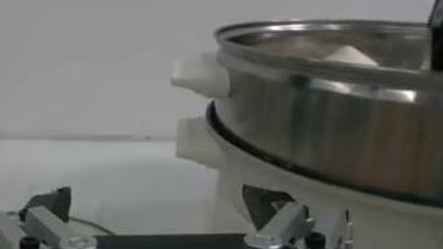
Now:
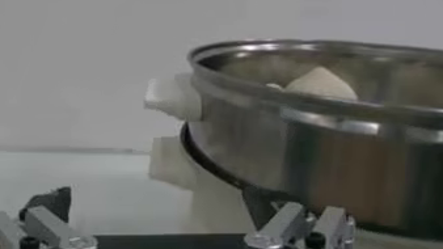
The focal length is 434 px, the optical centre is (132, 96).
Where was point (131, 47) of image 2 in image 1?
[151, 33]
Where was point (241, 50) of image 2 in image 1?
[267, 31]
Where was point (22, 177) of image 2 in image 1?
[44, 164]
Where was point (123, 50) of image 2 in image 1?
[143, 36]
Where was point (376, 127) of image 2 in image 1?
[413, 95]
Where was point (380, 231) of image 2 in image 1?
[419, 202]
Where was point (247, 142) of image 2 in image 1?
[276, 115]
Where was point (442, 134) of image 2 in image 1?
out of view
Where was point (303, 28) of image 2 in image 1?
[326, 10]
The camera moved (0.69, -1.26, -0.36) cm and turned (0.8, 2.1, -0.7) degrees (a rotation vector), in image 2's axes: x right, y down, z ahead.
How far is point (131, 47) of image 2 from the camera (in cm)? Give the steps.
In image 1: (151, 33)
Lens distortion: small
Without the rotation = (151, 33) rotated by (-0.8, -2.1, 0.7) degrees = (136, 39)
Disparity in y = 39 - 47 = -8 px, too small to triangulate
Depth: about 70.3 cm
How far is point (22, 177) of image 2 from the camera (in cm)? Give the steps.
In image 1: (44, 164)
Lens distortion: small
Without the rotation = (44, 164) rotated by (-0.8, -2.1, 0.7) degrees = (26, 170)
Disparity in y = 170 - 177 = -7 px, too small to triangulate
Depth: about 65.1 cm
